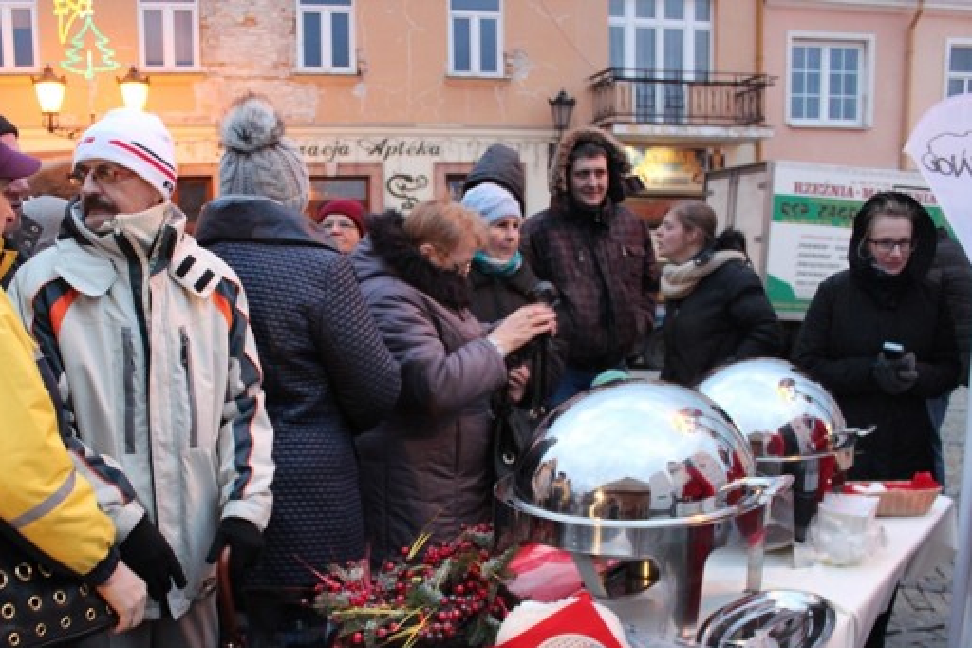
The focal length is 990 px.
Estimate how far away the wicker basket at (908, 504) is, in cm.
273.9
